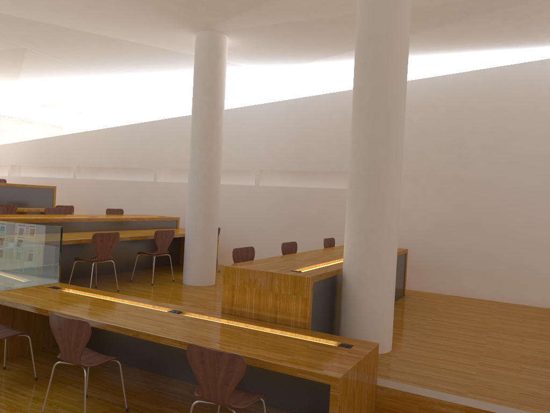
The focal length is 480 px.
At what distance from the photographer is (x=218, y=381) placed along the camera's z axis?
2581 mm

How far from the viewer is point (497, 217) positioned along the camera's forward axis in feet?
20.3

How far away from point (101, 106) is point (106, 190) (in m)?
1.75

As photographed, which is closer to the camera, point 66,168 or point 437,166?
point 437,166

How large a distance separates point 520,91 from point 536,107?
0.29 m

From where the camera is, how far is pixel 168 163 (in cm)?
877

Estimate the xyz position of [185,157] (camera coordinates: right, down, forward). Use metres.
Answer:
(-1.62, -0.88, 8.59)

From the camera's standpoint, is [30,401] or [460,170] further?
[460,170]

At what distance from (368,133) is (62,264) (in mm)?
4245

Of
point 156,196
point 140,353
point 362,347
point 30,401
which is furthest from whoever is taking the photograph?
point 156,196

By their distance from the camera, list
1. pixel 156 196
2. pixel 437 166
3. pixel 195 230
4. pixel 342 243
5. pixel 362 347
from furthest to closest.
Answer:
pixel 156 196, pixel 342 243, pixel 437 166, pixel 195 230, pixel 362 347

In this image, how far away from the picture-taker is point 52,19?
6371mm

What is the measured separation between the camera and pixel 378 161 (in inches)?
144

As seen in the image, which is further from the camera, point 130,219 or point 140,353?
point 130,219

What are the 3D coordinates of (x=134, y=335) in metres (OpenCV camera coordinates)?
(-0.94, 0.86, 3.19)

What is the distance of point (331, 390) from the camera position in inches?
99.6

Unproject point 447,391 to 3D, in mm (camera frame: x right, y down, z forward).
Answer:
(1089, 1167, 3013)

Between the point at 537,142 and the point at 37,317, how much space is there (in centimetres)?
601

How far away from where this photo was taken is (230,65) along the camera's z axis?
25.0ft

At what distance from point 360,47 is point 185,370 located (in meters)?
2.96

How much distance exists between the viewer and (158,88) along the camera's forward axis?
9.07 metres

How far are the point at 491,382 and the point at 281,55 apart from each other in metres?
5.11

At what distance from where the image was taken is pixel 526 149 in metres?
6.05
